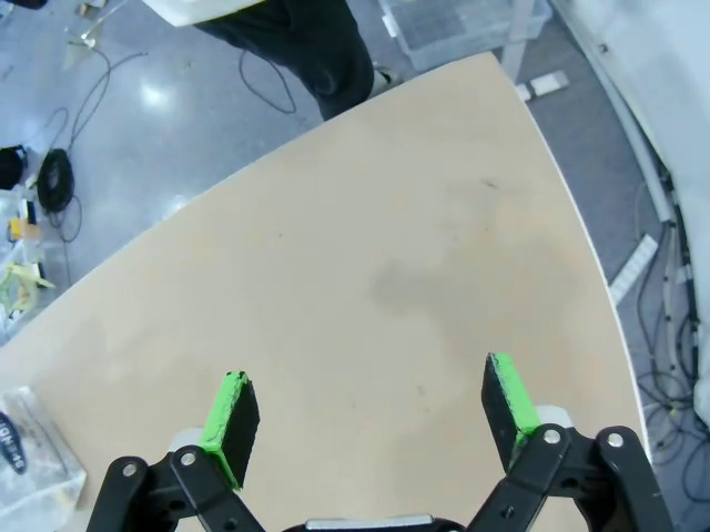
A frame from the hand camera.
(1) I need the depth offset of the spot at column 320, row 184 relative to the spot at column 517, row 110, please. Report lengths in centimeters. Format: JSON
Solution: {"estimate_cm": 5.8}
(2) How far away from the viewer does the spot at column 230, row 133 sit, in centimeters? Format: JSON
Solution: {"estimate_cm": 151.4}
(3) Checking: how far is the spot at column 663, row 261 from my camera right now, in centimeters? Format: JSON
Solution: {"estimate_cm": 114.5}
